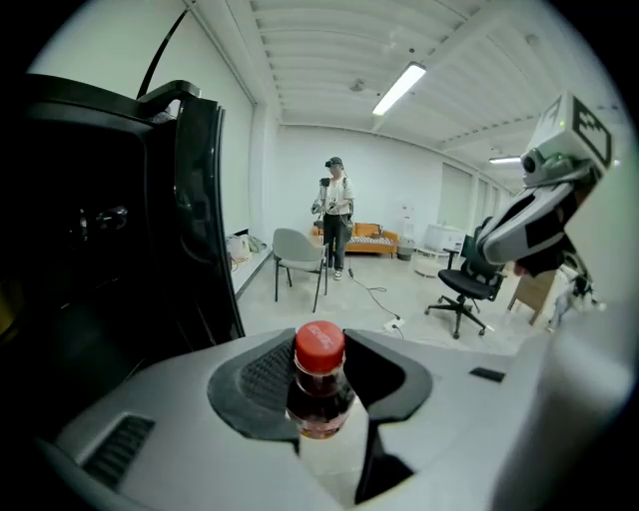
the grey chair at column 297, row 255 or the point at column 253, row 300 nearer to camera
The grey chair at column 297, row 255.
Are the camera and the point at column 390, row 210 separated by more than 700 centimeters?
No.
